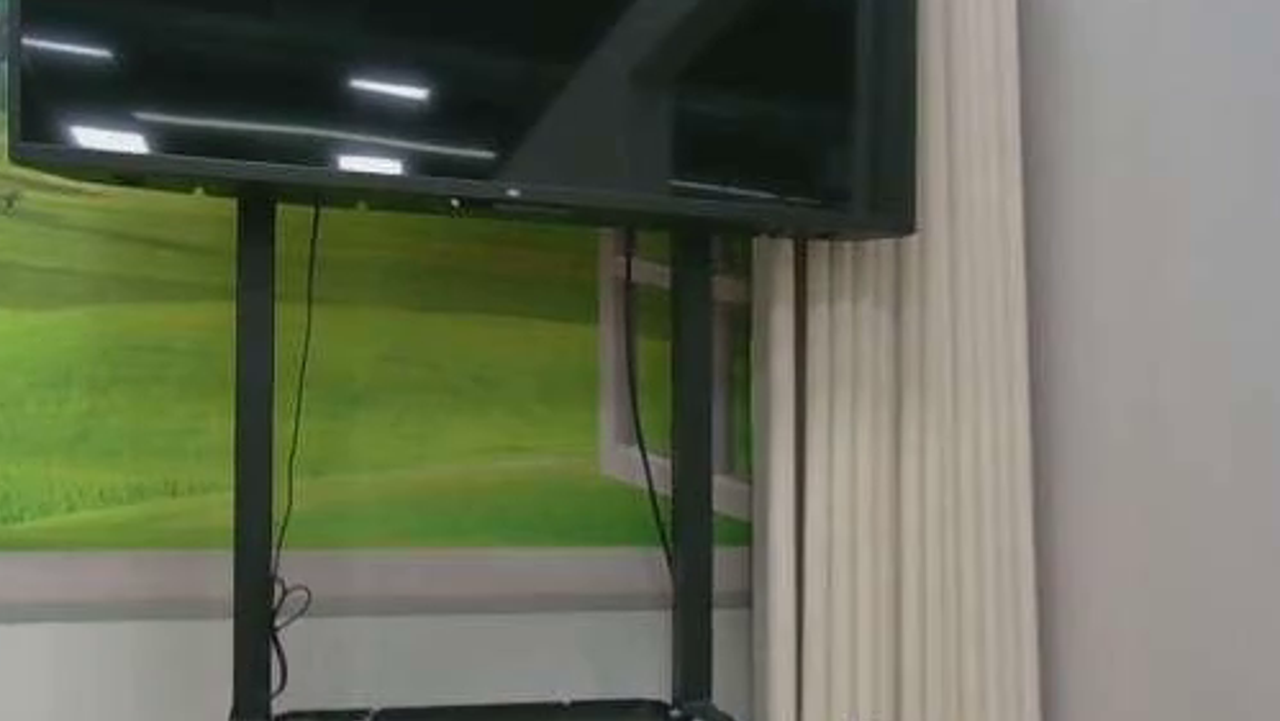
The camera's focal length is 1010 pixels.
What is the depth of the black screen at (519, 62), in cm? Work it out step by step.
True size: about 94.7 cm
Edge pixels: (8, 62), (914, 62)
Apparent size = 914 - 8 = 906 px
Distance from the camera = focal length * true size / apparent size = 1010 * 94.7 / 906 = 105.6 cm
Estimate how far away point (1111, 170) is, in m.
1.18
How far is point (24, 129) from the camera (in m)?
0.92
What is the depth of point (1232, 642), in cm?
103.6
